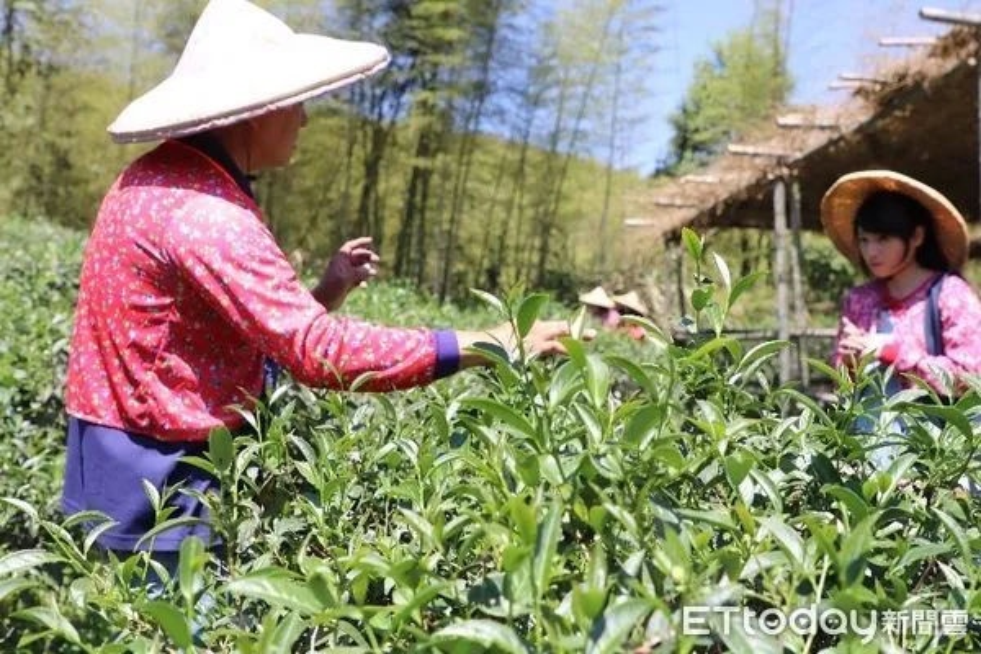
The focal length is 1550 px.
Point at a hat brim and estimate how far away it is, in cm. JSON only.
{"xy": [249, 87], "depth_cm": 269.0}
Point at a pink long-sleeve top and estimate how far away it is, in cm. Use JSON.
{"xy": [206, 309], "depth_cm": 266.8}
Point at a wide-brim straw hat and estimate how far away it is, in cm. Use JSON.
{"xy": [895, 182], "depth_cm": 350.0}
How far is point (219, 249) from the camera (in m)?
2.60
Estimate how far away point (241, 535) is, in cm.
243.0
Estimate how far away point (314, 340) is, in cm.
257.7
